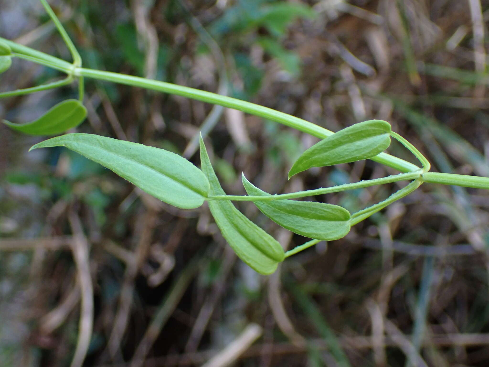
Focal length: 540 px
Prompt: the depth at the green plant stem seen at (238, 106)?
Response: roughly 12.6 cm

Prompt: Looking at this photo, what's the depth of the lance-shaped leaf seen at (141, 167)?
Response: roughly 11.7 cm

